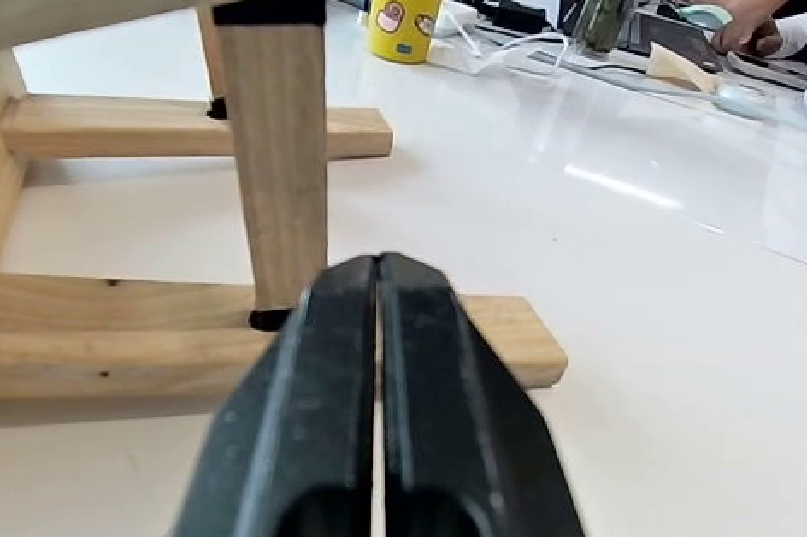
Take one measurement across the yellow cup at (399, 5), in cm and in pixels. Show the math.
Real size ≈ 6.7 cm
Edges: (372, 3), (438, 10)
Apparent size = sqrt((438 - 372)^2 + (10 - 3)^2) = 66 px
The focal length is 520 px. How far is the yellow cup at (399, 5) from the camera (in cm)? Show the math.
Distance = focal length * real size / apparent size = 520 * 6.7 / 66 = 52.8 cm
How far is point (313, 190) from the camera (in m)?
0.144
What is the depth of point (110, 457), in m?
0.159
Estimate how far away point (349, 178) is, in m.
0.328
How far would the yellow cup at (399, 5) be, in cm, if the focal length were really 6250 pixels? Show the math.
Distance = focal length * real size / apparent size = 6250 * 6.7 / 66 = 634.5 cm
